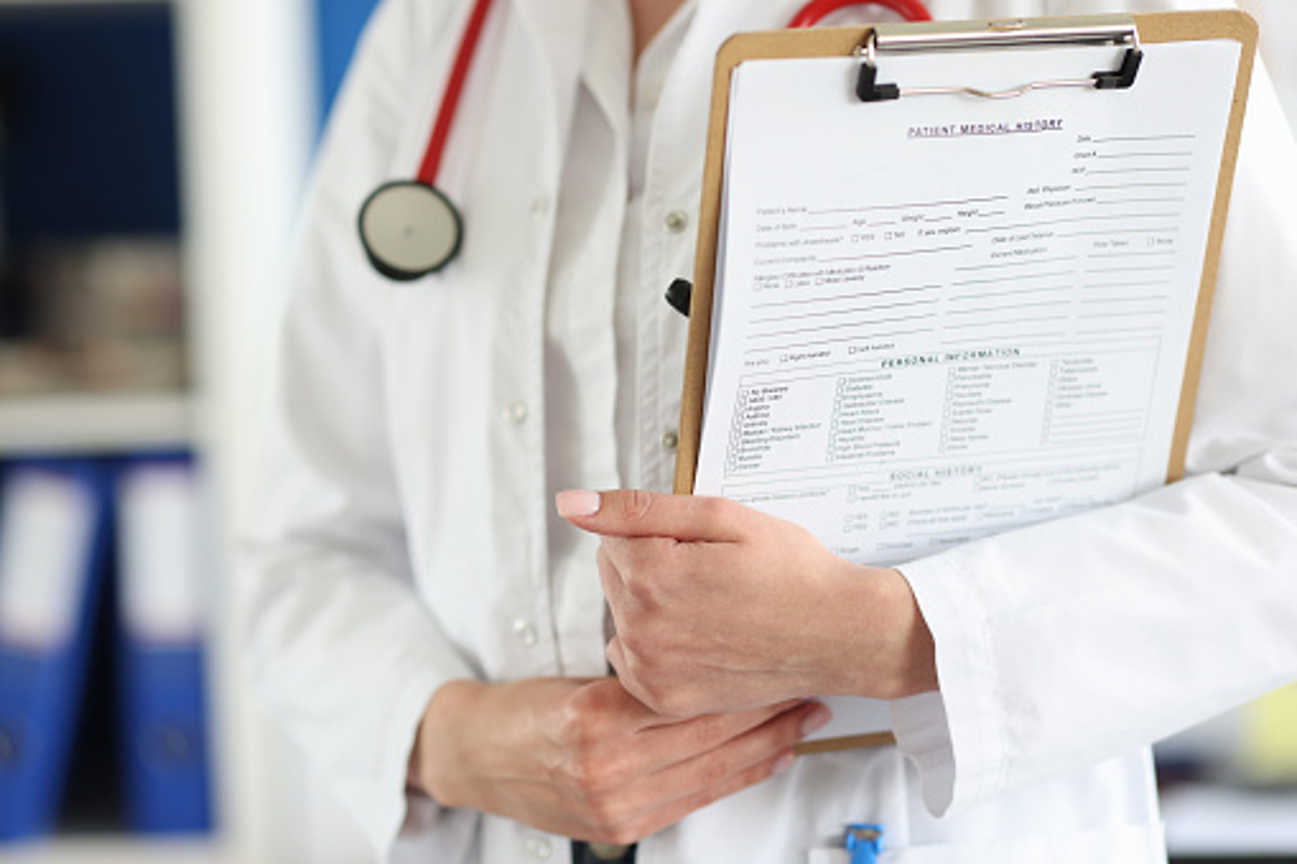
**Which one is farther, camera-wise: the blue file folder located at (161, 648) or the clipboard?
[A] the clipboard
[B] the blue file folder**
B

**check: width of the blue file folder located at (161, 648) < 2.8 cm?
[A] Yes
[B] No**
B

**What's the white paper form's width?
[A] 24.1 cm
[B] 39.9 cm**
A

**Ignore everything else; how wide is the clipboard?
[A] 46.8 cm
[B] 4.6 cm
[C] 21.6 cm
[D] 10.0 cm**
C

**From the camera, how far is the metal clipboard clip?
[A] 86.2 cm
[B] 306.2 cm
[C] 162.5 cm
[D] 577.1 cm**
A

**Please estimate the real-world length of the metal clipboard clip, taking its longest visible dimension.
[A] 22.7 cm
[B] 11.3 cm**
B

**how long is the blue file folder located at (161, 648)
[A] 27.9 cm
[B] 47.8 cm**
A

